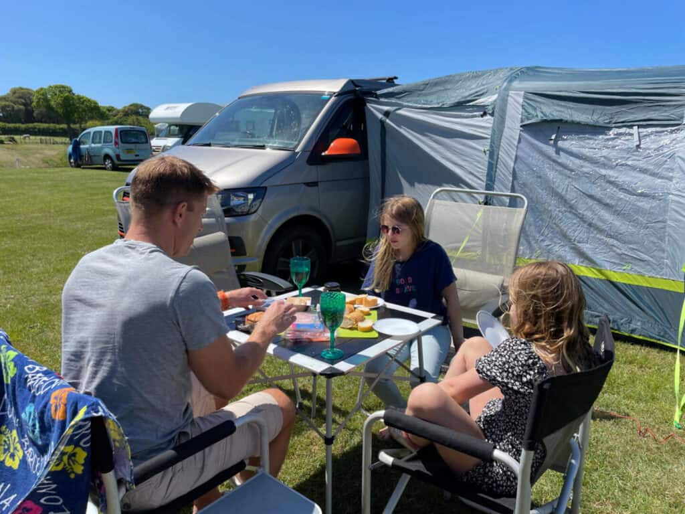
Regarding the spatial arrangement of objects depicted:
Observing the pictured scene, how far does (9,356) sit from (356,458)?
1827 millimetres

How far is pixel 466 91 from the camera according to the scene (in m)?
4.78

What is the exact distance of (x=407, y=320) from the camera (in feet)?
7.62

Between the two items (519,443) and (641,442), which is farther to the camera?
(641,442)

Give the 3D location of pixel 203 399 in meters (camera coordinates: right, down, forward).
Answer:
(-0.57, 0.59, 2.07)

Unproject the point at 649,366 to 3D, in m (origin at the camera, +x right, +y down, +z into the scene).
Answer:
(2.26, 0.80, 3.71)

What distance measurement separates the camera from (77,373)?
4.85ft

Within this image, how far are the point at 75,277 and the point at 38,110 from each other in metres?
74.7

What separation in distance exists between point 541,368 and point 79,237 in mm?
8418

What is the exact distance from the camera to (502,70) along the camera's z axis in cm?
482

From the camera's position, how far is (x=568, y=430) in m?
1.55

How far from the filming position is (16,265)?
6531 mm

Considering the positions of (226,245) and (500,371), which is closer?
(500,371)

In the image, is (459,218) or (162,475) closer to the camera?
(162,475)

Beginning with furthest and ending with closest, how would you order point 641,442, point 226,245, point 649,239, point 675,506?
point 649,239
point 226,245
point 641,442
point 675,506

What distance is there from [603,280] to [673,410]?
4.58ft

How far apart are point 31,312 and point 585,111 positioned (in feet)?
17.3

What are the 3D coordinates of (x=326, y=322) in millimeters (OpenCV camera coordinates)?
(-60, 247, 1913)

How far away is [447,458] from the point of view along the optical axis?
1.71 metres

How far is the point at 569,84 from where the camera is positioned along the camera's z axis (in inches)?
167

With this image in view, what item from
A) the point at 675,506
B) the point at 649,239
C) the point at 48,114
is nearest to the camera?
the point at 675,506

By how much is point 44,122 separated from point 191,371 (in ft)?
251

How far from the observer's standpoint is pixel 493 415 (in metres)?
1.72
